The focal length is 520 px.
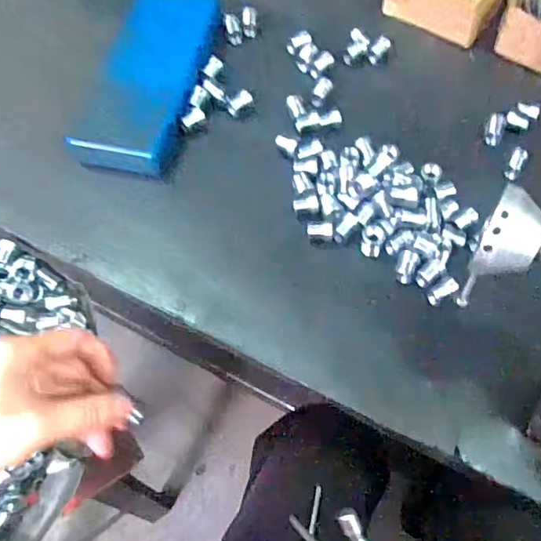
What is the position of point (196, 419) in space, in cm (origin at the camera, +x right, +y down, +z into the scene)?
(-14.0, 29.6, 99.8)

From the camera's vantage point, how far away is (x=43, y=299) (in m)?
0.53

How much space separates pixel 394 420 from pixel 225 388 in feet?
1.96

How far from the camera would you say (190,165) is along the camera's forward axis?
575 mm

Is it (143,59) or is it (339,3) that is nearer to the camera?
(143,59)

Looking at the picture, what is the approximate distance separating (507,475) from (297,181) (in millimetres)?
332

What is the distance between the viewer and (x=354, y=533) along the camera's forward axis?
27.7 cm

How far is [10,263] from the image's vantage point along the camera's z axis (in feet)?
1.76

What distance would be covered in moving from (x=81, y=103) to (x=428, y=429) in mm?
472

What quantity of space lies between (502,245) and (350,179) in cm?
23.8

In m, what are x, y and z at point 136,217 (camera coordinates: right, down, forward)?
(-0.128, -0.045, 0.546)

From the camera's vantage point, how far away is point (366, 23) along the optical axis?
2.202 ft

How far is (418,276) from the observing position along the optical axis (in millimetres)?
470

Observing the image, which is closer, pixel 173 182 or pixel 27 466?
pixel 27 466

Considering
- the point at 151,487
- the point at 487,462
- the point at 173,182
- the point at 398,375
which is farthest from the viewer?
the point at 151,487

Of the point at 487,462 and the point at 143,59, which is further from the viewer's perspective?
the point at 143,59

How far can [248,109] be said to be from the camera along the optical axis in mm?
595

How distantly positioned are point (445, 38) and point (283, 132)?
24.4cm

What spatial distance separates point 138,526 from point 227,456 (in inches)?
7.87

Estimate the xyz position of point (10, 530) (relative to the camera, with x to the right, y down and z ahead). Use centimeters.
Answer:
(-20.8, 21.2, 41.4)

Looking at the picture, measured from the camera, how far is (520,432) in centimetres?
40.8

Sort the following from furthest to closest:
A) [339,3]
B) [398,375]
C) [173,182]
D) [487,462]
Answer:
[339,3] > [173,182] > [398,375] > [487,462]

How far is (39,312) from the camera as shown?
525 mm
